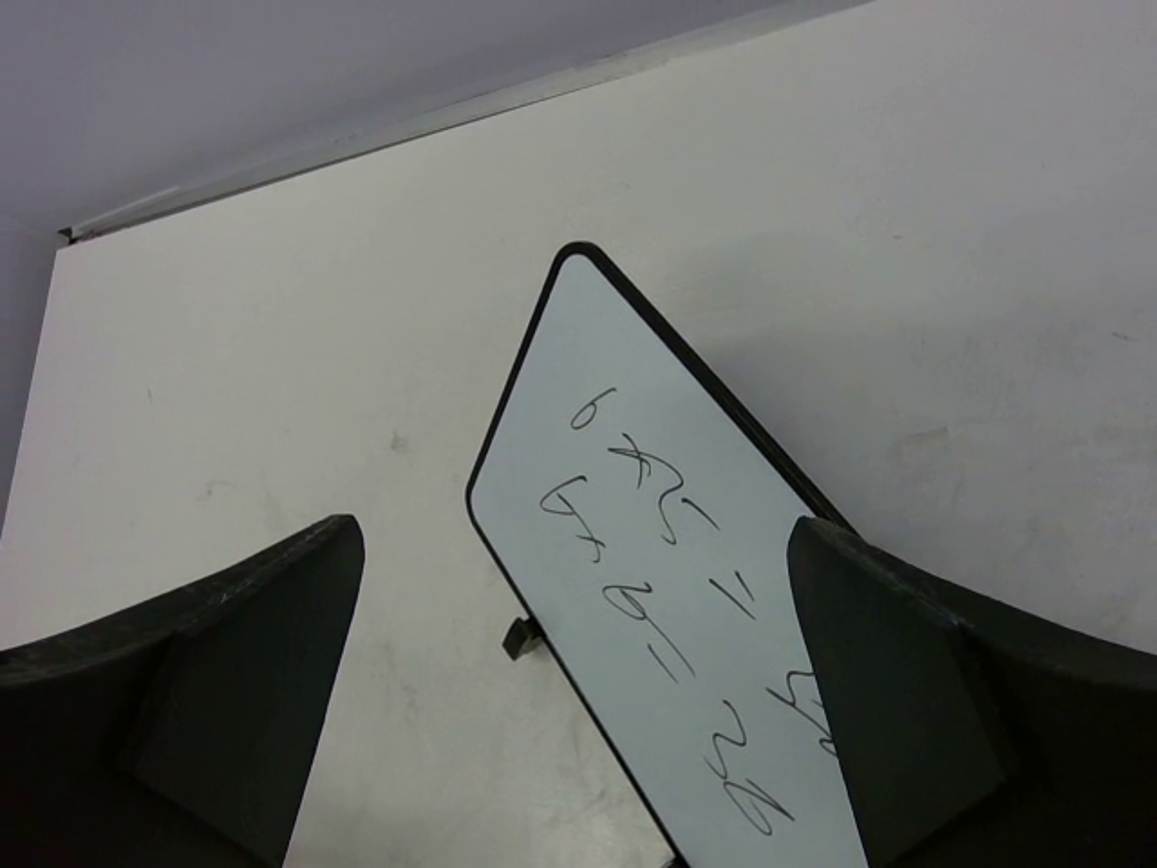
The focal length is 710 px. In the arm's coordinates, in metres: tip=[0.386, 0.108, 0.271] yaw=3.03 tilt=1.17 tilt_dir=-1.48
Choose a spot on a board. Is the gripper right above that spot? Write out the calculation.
Board: at (633, 501)
Going straight down, the gripper lands at: (731, 565)
Gap right in the image ≈ -0.047 m
Gap up in the image ≈ 0.032 m
Image right, in the arm's axes = (cos(yaw), sin(yaw)) = (cos(3.03), sin(3.03)) = (-0.994, 0.111)
Image up, in the arm's axes = (-sin(yaw), cos(yaw)) = (-0.111, -0.994)
Move = gap right · image right + gap up · image up = -0.047 · (-0.994, 0.111) + 0.032 · (-0.111, -0.994) = (0.043, -0.037) m
New position = tip + move = (0.386, 0.108) + (0.043, -0.037) = (0.429, 0.071) m
Distance to move = √(0.043² + (-0.037)²) = 0.057 m
Lined up (within 0.02 m)? 0.057 ≥ 0.02, so no
